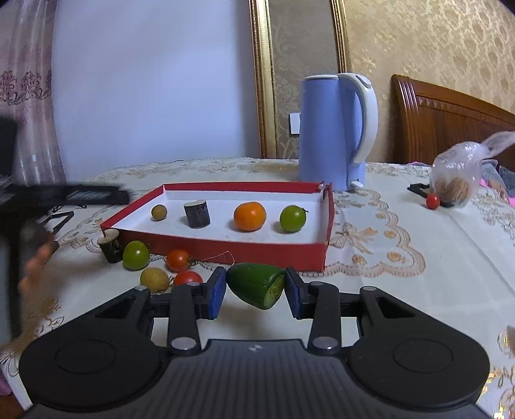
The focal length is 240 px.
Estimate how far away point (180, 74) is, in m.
0.940
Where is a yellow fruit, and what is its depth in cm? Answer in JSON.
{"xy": [154, 279], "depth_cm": 21.5}
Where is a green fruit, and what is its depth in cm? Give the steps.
Pixel: (292, 218)
Opposite edges: (290, 233), (295, 205)
Span in the image = √((295 - 290)² + (233 - 205)²) = 28 px
Real span ≈ 3.6 cm
Distance from the camera = focal length × real span / span in the image = 240 × 3.6 / 28 = 30.9 cm
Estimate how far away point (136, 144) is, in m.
1.074
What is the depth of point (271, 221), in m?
0.349
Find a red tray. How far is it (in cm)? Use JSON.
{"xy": [225, 250], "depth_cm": 25.0}
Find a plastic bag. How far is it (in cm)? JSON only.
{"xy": [455, 177], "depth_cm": 30.8}
